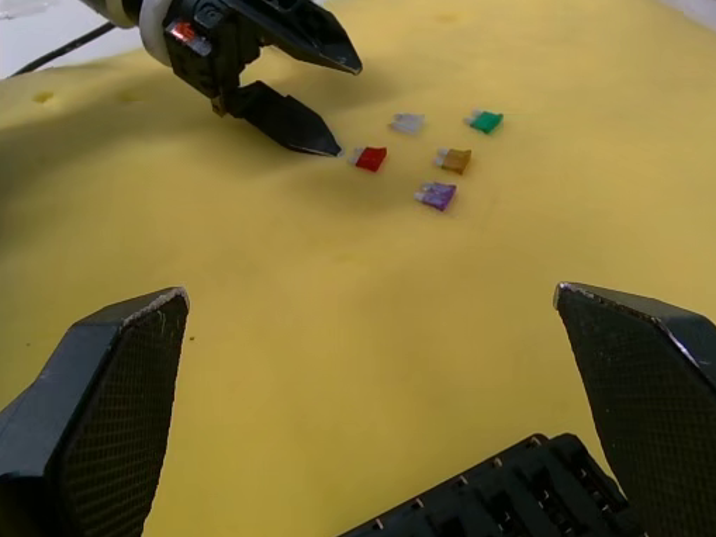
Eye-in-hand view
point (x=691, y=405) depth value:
2.8 in.
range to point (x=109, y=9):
11.8 in.
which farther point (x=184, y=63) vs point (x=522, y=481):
Point (x=184, y=63).
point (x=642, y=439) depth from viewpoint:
3.2 in.
